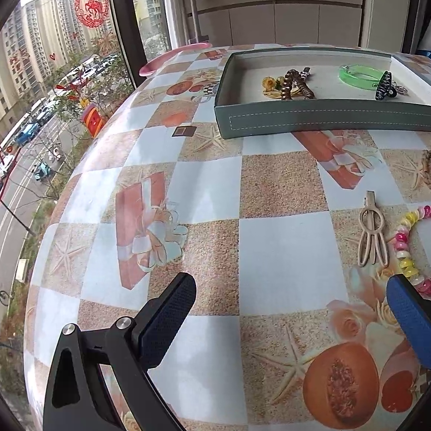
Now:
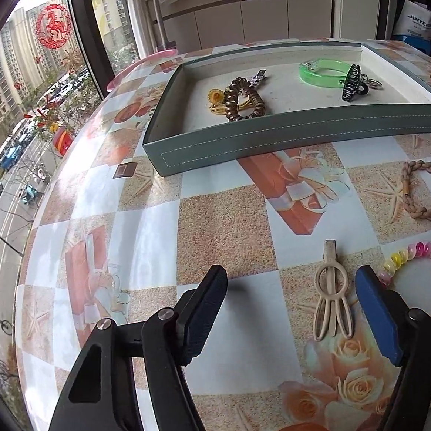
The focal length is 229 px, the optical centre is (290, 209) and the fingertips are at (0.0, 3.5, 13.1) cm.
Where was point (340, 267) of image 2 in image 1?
[377, 211]
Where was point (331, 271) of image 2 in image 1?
[370, 213]
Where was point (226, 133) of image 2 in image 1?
[287, 108]
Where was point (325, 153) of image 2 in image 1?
[362, 136]
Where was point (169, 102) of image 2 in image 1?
[227, 82]
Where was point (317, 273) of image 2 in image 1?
[361, 213]
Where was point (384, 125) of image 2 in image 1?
[409, 120]
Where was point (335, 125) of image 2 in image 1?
[372, 115]
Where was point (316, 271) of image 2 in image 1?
[360, 212]
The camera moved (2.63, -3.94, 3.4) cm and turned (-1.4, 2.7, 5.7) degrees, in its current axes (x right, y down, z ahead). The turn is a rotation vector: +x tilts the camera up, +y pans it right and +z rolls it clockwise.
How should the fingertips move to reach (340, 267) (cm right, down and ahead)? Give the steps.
In image 1: (377, 211)
Lens distortion: small
Corrected for the turn = (377, 211) rotated by (1.4, -2.7, -5.7) degrees = (364, 197)
Shift in y = 197 - 267 = -70 px
Pixels from centre = 197 - 209 = -12 px
Depth = (focal length × move down - pixels from centre × move ahead) / shift = (229 × (-3.94) - (-12) × 3.4) / (-70) = (-902.26 - (-40.8)) / (-70) = -861.46 / (-70) = 12.3 cm
Right of the camera ≈ 2.8 cm
Down from the camera ≈ 3.3 cm
Offset = (right, down, depth) - fingertips = (2.8, 3.3, 12.3) - (0.0, 3.5, 13.1) = (2.8, -0.2, -0.8) cm
Would closing now pinch that exact spot? maybe
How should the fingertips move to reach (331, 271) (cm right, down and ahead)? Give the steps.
In image 1: (370, 213)
Lens distortion: small
Corrected for the turn = (370, 213) rotated by (1.4, -2.7, -5.7) degrees = (358, 200)
Shift in y = 200 - 271 = -71 px
Pixels from centre = 200 - 209 = -9 px
Depth = (focal length × move down - pixels from centre × move ahead) / shift = (229 × (-3.94) - (-9) × 3.4) / (-71) = (-902.26 - (-30.6)) / (-71) = -871.66 / (-71) = 12.3 cm
Right of the camera ≈ 2.3 cm
Down from the camera ≈ 3.5 cm
Offset = (right, down, depth) - fingertips = (2.3, 3.5, 12.3) - (0.0, 3.5, 13.1) = (2.3, 0.0, -0.8) cm
Would closing now pinch that exact spot? maybe
